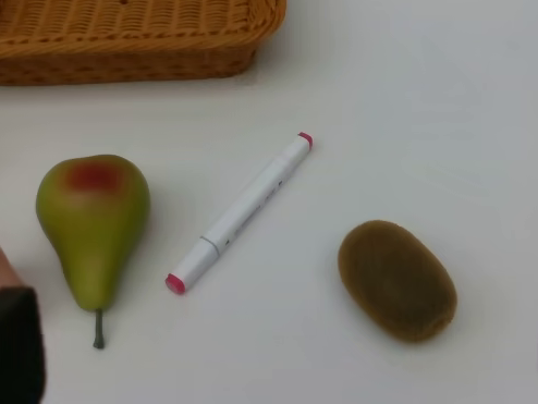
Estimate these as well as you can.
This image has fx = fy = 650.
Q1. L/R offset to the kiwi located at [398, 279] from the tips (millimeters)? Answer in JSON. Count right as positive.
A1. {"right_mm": 68}

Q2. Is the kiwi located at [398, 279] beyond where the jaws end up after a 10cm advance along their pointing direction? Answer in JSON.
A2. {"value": true}

